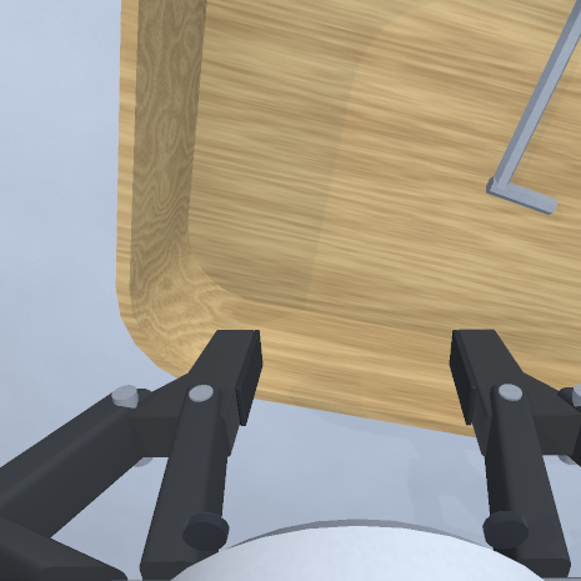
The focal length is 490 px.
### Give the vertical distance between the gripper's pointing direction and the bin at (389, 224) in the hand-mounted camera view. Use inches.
Up by 0.3 inches

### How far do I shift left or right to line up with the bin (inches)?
Right by 0.5 inches

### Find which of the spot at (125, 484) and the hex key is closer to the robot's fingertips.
The hex key

